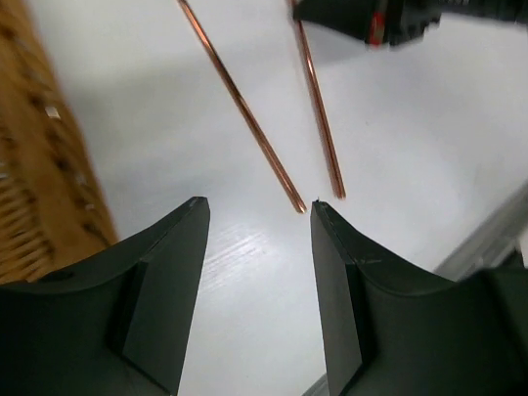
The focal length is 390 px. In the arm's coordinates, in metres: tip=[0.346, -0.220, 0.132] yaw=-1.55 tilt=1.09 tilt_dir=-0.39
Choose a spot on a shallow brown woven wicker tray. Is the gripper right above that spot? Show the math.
Shallow brown woven wicker tray: pixel (33, 214)
Going straight down, the gripper lands at: (147, 198)
Gap right in the image ≈ -0.064 m
Gap up in the image ≈ -0.008 m
Image right, in the arm's axes = (cos(yaw), sin(yaw)) = (cos(-1.55), sin(-1.55)) = (0.021, -1.000)
Image up, in the arm's axes = (-sin(yaw), cos(yaw)) = (1.000, 0.021)
Move = gap right × image right + gap up × image up = -0.064 × (0.021, -1.000) + (-0.008) × (1.000, 0.021) = (-0.009, 0.064) m
New position = tip + move = (0.346, -0.220) + (-0.009, 0.064) = (0.337, -0.156) m
Length of the move = √((-0.009)² + 0.064²) = 0.065 m
Lined up (within 0.02 m)? 0.065 ≥ 0.02, so no
